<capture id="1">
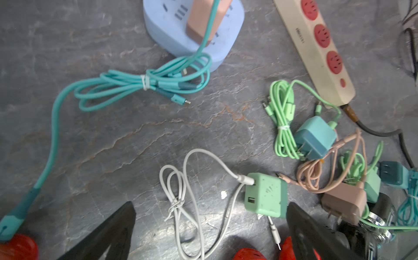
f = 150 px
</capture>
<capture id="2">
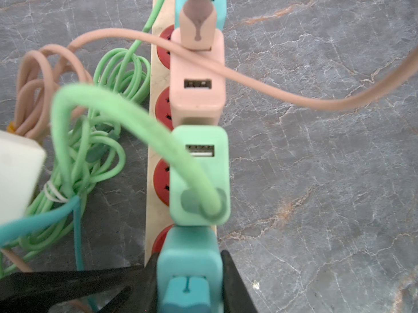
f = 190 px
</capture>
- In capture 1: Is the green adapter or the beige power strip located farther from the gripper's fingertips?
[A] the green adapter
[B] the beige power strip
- B
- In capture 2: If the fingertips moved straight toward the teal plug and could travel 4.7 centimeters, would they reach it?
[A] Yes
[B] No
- A
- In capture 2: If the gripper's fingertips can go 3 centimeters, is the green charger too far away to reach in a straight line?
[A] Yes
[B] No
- A
